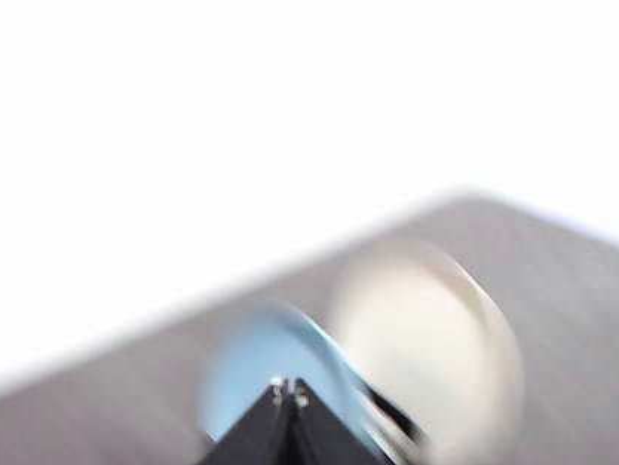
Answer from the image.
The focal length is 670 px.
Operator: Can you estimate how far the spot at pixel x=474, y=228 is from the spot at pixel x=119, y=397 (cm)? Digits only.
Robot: 61.8
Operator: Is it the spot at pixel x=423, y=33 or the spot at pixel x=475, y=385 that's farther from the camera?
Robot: spot at pixel x=423, y=33
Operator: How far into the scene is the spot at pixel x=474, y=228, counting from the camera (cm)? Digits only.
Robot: 110.3
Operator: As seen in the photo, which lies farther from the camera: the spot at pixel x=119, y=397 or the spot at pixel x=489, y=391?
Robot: spot at pixel x=119, y=397
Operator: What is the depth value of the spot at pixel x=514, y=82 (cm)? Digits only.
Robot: 122.2
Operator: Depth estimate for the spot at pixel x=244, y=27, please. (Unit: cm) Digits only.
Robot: 88.6
